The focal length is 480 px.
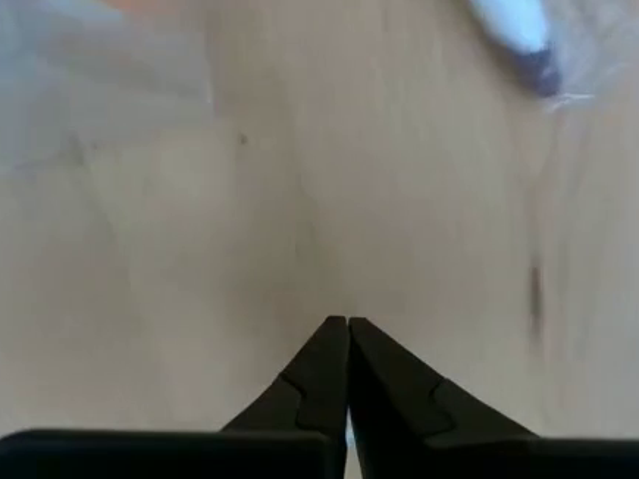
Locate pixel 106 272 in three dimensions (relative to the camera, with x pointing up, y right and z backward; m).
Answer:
(-0.008, -0.053, -0.115)

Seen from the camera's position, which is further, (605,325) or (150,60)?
(605,325)

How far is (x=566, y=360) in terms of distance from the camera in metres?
0.128

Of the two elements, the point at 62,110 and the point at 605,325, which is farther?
the point at 605,325

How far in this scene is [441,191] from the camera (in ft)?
0.382

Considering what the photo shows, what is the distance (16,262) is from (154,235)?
0.035 metres

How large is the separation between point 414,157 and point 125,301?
0.079m

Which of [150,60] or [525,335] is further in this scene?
[525,335]

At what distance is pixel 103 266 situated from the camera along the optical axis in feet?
0.375

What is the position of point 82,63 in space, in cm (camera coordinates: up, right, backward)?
(3.9, -5.3, -10.4)

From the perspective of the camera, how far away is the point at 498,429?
0.059m

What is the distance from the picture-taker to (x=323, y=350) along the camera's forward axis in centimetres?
8.4

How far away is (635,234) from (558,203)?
0.022 metres

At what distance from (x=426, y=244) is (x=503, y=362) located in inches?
1.55

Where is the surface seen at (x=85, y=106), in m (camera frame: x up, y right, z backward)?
(0.030, -0.053, -0.106)

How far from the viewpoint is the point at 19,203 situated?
11.0 centimetres

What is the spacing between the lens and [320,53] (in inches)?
4.24

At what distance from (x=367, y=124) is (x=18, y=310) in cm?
9.8

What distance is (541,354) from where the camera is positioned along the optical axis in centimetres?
12.8

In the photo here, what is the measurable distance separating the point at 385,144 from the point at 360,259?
28mm

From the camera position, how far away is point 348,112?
0.111m
